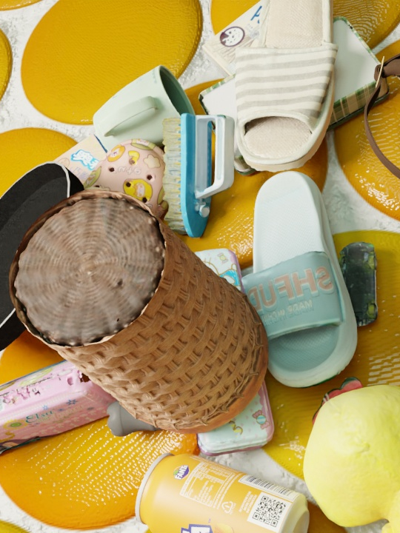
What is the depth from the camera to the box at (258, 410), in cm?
68.2
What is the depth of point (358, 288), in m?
0.68
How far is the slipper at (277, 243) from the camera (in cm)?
68.1
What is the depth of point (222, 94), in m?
0.77
